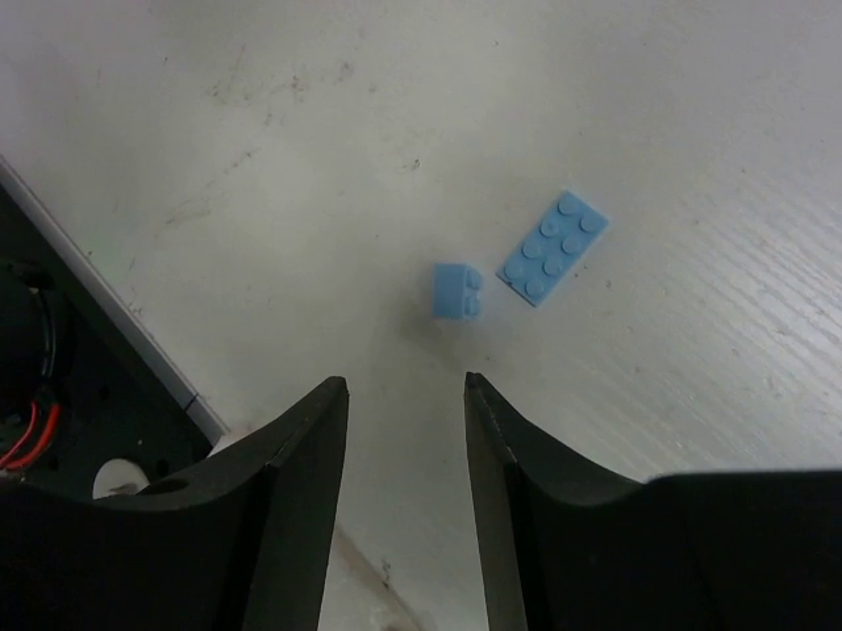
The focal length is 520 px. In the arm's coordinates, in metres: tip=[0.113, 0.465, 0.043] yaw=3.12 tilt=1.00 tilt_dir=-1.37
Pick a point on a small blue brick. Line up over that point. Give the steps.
Small blue brick: pixel (571, 224)
Going straight down, the gripper lands at: (425, 384)
Error right in the image: about 0.046 m
Error up in the image: about 0.046 m
Image right, in the arm's axes = (cos(yaw), sin(yaw)) = (cos(3.12), sin(3.12)) = (-1.000, 0.022)
Image up, in the arm's axes = (-sin(yaw), cos(yaw)) = (-0.022, -1.000)
Move = error right * image right + error up * image up = 0.046 * (-1.000, 0.022) + 0.046 * (-0.022, -1.000) = (-0.047, -0.045) m
New position = tip + move = (0.113, 0.465) + (-0.047, -0.045) = (0.066, 0.420) m
Length of the move = sqrt((-0.047)^2 + (-0.045)^2) = 0.065 m
Lined up before the move (within 0.02 m)? 0.065 >= 0.02, so no
